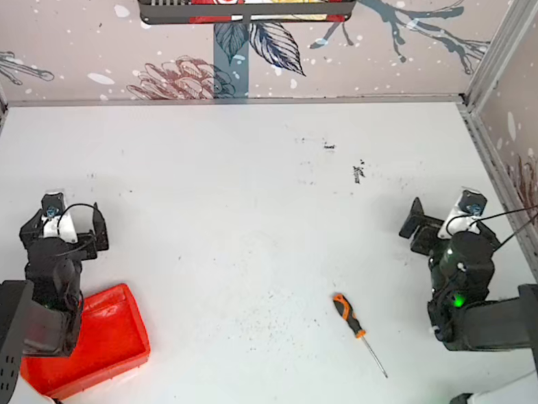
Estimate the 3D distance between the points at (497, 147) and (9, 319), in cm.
113.7
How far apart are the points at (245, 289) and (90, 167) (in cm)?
44.6
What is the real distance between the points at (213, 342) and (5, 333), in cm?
47.0
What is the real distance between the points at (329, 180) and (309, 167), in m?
0.05
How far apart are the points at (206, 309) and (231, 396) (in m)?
0.15
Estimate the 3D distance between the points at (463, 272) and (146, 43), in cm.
79.1
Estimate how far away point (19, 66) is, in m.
1.19
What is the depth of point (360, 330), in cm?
86.7
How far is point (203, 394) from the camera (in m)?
0.81
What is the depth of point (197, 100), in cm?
127.8
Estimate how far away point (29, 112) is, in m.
1.24
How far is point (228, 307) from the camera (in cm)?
90.4
